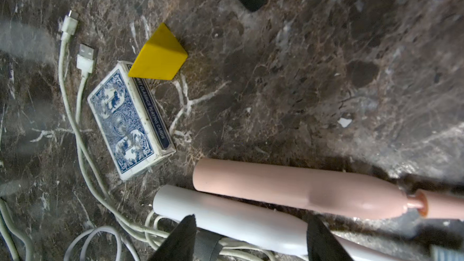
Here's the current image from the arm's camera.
Query: how far is the pink electric toothbrush at [341, 193] in front of gripper along the direction its pointing
Result: 12mm
Query: Work out how far left or right the pink electric toothbrush at [341, 193] is from the claw.
Result: right: 52mm
Query: vertical offset of the pink electric toothbrush at [341, 193] from the tool axis in the gripper's frame?
Result: up: 3mm
